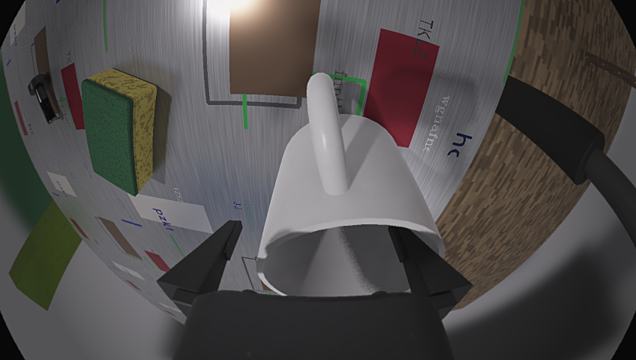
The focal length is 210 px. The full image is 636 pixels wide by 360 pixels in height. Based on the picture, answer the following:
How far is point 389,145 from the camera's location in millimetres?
113

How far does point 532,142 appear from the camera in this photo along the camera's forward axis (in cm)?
105.5

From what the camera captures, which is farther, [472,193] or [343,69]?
[472,193]

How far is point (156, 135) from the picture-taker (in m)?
0.142

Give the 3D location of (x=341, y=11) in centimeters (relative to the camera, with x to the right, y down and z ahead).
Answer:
(1.3, -9.3, 9.3)

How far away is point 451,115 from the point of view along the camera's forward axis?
128 mm

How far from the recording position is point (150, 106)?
0.386 feet

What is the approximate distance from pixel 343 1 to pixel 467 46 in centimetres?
8.4

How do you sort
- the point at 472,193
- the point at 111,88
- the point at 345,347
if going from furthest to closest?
1. the point at 472,193
2. the point at 111,88
3. the point at 345,347

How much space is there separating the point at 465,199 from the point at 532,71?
3.668 ft

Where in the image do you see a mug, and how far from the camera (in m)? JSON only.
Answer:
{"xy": [340, 203], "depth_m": 0.072}

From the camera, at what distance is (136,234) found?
0.246m

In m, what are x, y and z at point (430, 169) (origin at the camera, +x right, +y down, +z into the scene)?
(0.092, -0.008, 0.159)

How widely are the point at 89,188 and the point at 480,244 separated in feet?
9.386

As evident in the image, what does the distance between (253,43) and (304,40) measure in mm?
30

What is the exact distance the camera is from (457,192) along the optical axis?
138.2 cm

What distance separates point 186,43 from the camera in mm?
100

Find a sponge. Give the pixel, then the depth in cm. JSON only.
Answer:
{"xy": [120, 127], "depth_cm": 10.0}

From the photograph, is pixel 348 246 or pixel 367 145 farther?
pixel 348 246
